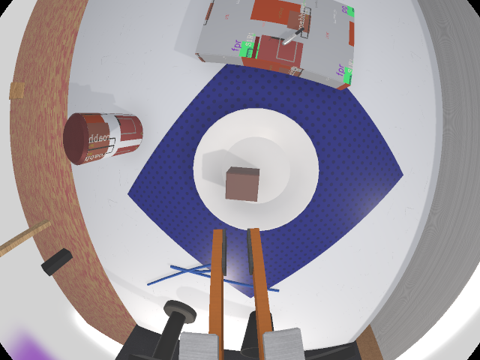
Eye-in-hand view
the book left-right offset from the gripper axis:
1.7 in to the right
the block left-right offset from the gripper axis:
0.4 in to the right
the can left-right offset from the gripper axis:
6.4 in to the left
